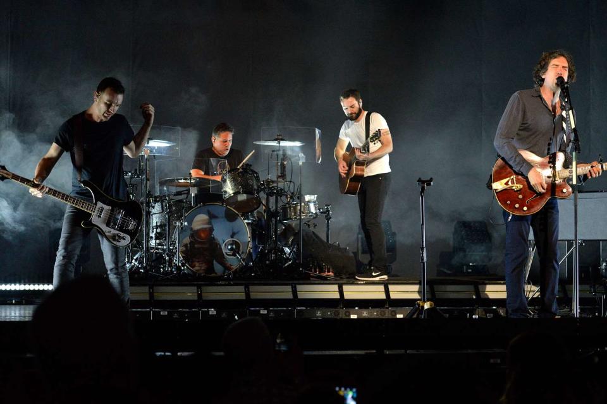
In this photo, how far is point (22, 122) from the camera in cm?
1060

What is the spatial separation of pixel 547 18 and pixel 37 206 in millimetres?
9553

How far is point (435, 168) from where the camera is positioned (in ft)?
38.1

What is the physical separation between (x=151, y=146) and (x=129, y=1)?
343cm

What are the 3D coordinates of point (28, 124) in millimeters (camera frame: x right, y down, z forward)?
(-4716, -1337, 10633)

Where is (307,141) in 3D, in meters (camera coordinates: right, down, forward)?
(0.07, -1.05, 10.80)

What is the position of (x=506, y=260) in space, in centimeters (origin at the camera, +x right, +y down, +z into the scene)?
(183, 53, 560)

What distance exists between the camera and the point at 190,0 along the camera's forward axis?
1120 cm

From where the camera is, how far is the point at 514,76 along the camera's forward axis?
447 inches

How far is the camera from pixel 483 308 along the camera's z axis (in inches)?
294

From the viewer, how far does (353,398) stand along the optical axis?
210 cm

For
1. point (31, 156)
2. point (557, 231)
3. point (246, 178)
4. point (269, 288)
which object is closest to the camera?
point (557, 231)

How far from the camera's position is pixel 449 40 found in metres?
11.5

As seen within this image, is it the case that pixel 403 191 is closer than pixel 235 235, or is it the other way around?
pixel 235 235

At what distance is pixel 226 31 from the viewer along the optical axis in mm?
11344

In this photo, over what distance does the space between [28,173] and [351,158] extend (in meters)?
6.00

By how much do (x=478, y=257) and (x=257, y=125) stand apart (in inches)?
183

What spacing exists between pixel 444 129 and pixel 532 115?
6152 mm

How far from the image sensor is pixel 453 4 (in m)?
11.5

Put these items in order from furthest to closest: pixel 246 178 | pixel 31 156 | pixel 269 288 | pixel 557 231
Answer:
pixel 31 156, pixel 246 178, pixel 269 288, pixel 557 231

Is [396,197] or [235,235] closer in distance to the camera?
[235,235]

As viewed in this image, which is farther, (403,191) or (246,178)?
(403,191)

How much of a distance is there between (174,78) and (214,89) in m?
0.75
